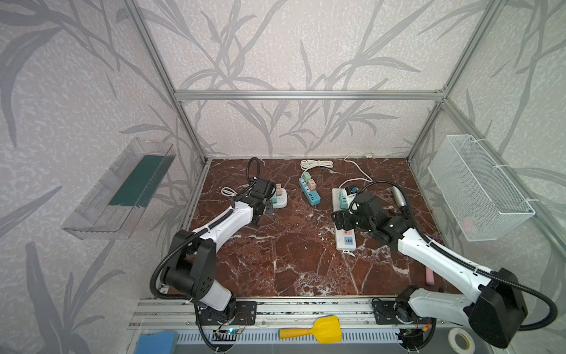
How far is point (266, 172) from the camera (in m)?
1.19
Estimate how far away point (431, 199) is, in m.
1.12
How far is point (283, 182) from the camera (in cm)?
114.1
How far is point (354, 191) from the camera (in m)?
0.72
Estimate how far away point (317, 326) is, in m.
0.73
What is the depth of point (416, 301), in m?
0.62
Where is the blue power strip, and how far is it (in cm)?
(312, 196), 104.8 cm
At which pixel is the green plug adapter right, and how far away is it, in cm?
(307, 176), 107.0 cm
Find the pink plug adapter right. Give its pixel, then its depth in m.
(312, 184), 1.038 m
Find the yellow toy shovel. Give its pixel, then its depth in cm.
(326, 329), 71.6 cm
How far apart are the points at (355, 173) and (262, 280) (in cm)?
70.4
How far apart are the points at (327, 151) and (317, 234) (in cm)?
51.4
